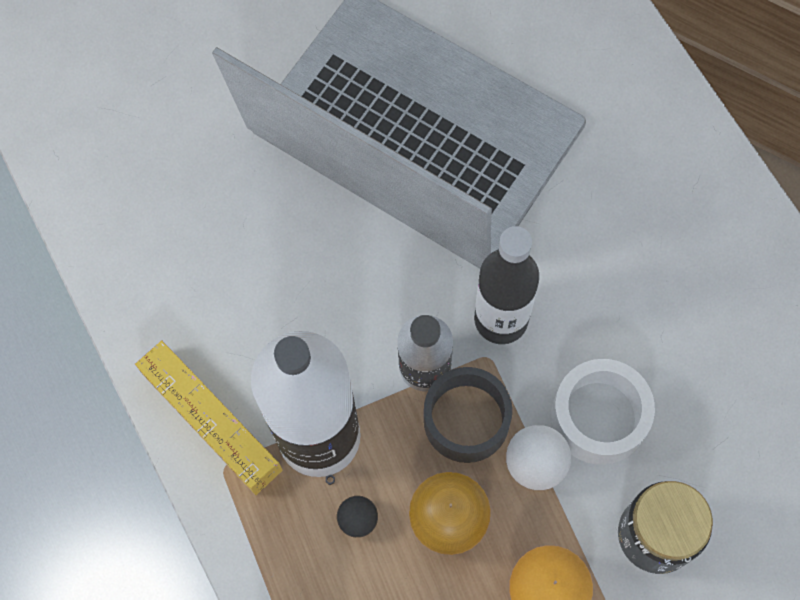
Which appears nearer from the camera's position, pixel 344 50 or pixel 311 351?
pixel 311 351

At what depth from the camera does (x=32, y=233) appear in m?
2.121

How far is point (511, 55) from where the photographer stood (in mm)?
1528

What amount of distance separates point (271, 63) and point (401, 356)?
1.394 feet

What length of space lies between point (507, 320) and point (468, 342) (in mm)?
93

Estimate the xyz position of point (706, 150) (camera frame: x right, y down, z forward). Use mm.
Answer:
(351, -171, 1485)

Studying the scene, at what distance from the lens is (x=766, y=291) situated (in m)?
1.429

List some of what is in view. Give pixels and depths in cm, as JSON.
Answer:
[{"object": "ball", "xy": [538, 457], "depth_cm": 130.5}, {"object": "jar", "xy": [665, 527], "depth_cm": 124.9}]

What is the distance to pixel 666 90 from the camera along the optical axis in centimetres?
151.0

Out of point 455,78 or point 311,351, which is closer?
point 311,351

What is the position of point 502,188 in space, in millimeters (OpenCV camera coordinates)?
(115, -125, 1459)

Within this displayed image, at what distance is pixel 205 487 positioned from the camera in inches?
53.86

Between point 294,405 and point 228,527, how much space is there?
280mm

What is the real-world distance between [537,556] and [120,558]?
88.3cm

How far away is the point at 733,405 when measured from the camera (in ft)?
4.552

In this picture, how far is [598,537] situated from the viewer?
4.411ft

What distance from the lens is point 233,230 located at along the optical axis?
1.462 m

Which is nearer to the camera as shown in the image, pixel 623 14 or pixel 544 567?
pixel 544 567
